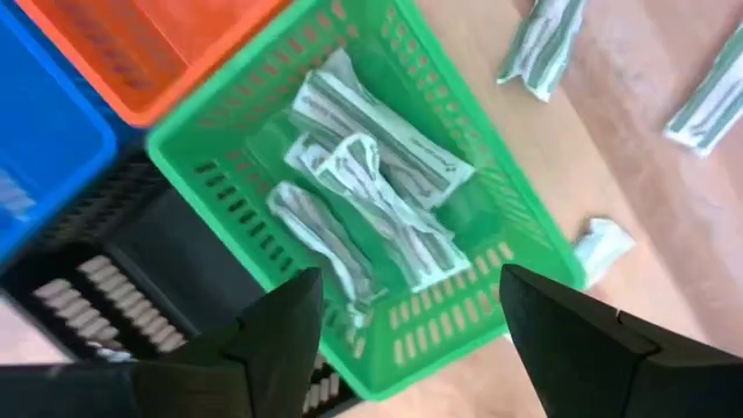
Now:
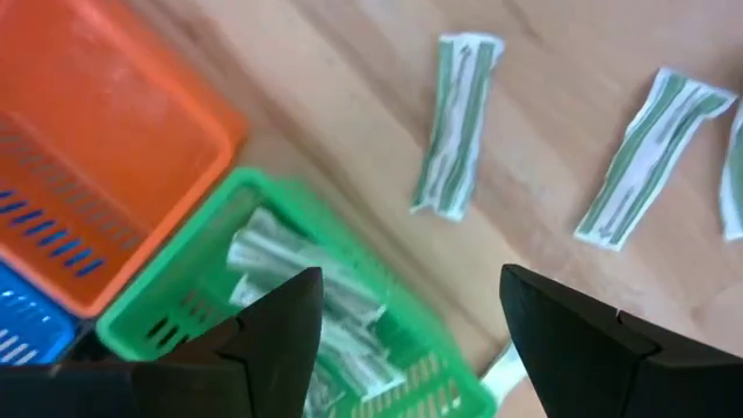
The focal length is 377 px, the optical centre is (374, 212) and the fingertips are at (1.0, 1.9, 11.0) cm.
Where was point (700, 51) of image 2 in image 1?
out of view
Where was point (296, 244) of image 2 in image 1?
[370, 100]
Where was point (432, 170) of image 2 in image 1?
[530, 35]
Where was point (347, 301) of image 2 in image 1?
[411, 179]
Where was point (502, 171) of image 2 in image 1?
[598, 50]
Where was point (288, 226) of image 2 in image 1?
[363, 82]
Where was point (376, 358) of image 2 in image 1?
[440, 238]
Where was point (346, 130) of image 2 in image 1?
out of view
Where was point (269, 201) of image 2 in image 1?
[351, 42]
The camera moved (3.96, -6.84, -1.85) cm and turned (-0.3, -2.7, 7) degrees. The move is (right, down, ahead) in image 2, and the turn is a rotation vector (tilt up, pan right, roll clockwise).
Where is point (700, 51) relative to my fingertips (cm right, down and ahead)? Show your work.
Match in image 1: out of view, so can't triangulate
Depth by eye: about 16.2 cm
Right of the camera: about 14.2 cm
Down from the camera: about -7.0 cm
Offset = (right, down, depth) - fingertips = (14.2, -7.0, 16.2) - (1.0, 1.9, 11.0) = (13.2, -8.9, 5.2) cm
Between the fingers? no
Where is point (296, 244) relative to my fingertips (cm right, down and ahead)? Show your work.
Match in image 1: (370, 100)
Lens distortion: small
Without the rotation = (370, 100) rotated by (0.3, 2.7, -7) degrees = (374, 98)
Shift in y = 98 - 244 = -146 px
Pixels from centre = 98 - 212 = -114 px
Depth = (focal length * move down - pixels from centre * move ahead) / shift = (377 * (-6.84) - (-114) * (-1.85)) / (-146) = (-2578.68 - 210.9) / (-146) = -2789.58 / (-146) = 19.1 cm
Right of the camera = (x - centre x) * depth / focal length = (296 - 374) * 19.1 / 377 = -4.0 cm
Down from the camera = (y - centre y) * depth / focal length = (244 - 212) * 19.1 / 377 = 1.6 cm
Offset = (right, down, depth) - fingertips = (-4.0, 1.6, 19.1) - (1.0, 1.9, 11.0) = (-5.0, -0.3, 8.1) cm
Between the fingers? no
